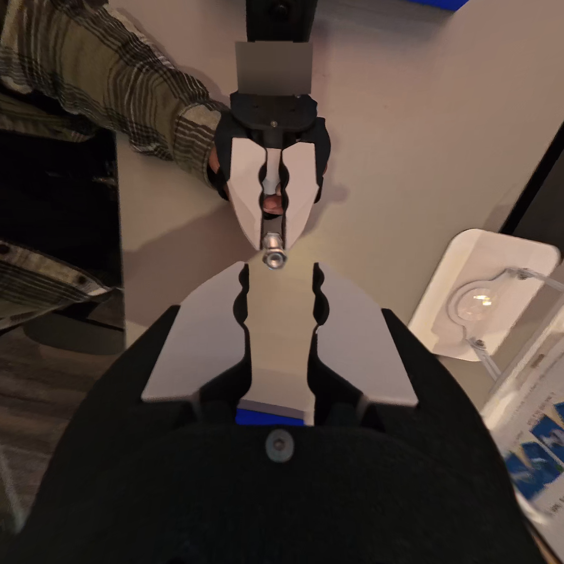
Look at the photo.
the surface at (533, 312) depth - 404 millimetres
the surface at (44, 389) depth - 1602 millimetres
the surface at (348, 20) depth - 276 millimetres
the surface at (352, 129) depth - 318 millimetres
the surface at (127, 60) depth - 244 millimetres
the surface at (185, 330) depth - 81 millimetres
